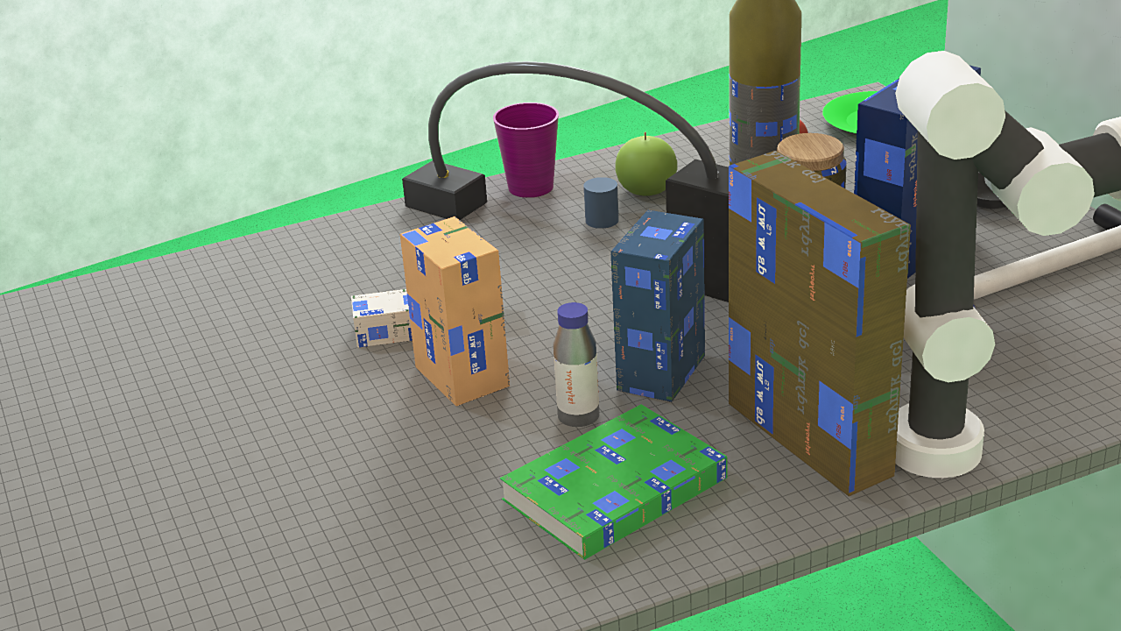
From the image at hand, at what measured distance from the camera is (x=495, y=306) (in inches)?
64.94

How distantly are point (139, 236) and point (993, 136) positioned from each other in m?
2.924

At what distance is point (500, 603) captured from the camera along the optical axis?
1.409 m

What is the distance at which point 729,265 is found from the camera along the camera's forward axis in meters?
1.569

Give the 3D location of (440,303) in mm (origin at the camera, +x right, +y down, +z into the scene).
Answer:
(-121, -12, 1625)

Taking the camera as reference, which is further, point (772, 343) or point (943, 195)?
point (772, 343)

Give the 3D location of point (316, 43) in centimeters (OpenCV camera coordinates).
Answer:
(-60.3, -67.2, 397.5)

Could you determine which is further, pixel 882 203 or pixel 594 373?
pixel 882 203

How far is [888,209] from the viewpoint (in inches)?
70.86

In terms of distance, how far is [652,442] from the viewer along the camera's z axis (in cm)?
156.1

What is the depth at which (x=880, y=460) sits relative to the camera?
4.963 ft

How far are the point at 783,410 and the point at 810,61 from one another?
3322 mm

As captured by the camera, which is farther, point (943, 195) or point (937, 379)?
point (937, 379)

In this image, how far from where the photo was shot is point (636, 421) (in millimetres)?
1593

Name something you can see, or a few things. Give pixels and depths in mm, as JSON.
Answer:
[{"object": "cup", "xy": [527, 146], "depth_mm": 2040}, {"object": "book", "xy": [613, 480], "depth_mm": 1511}]

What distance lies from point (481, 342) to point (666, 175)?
0.482 metres

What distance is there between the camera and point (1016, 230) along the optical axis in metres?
1.940

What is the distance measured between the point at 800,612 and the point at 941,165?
1.452 m
